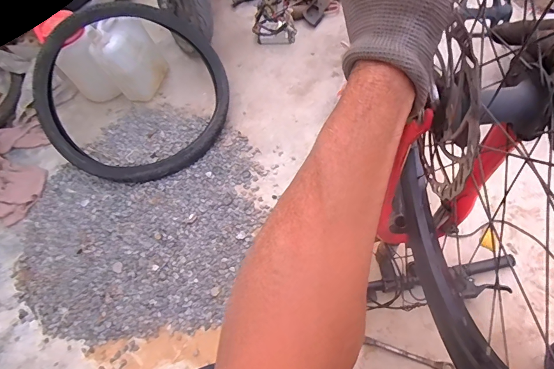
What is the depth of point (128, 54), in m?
1.22
